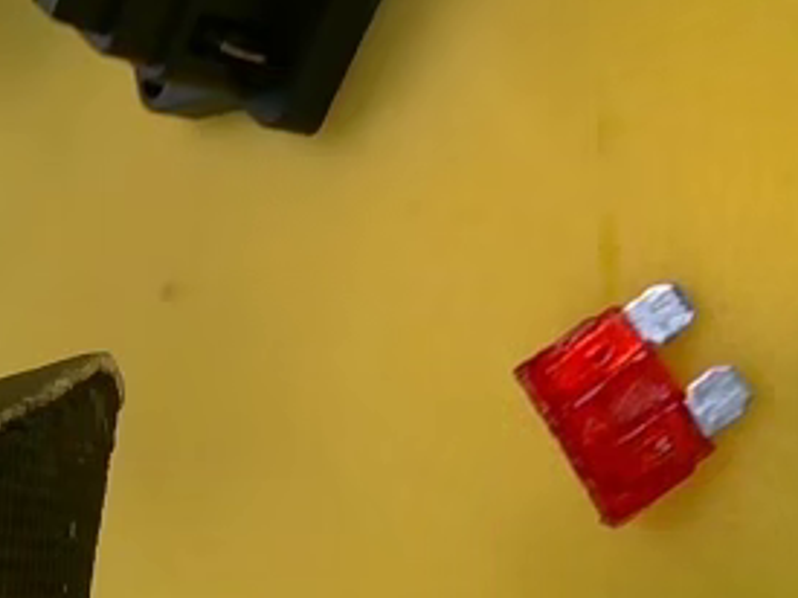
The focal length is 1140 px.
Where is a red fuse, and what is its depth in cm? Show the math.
Location: (631, 431)
Edge pixels: (589, 323), (689, 473)
Size in the image = sqrt((689 - 589)^2 + (473 - 323)^2) = 180 px
Physical size: about 1.7 cm
Distance from the camera = focal length * physical size / size in the image = 1140 * 1.7 / 180 = 10.8 cm
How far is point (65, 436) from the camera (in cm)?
9.0
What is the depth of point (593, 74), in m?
0.120
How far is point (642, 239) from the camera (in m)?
0.116
